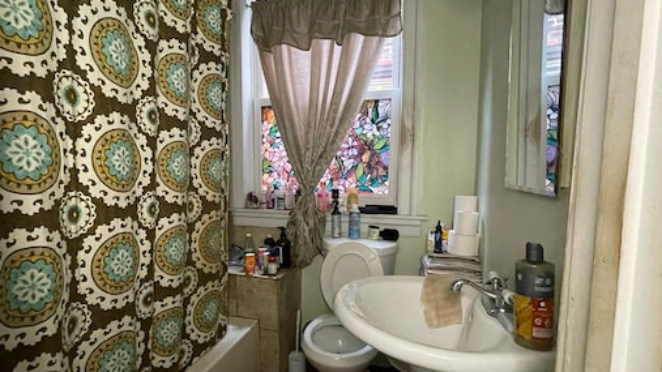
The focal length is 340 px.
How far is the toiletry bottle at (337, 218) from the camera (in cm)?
198.7
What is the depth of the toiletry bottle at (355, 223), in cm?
194.8
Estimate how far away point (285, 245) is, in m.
2.000
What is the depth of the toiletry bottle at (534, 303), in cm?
68.8
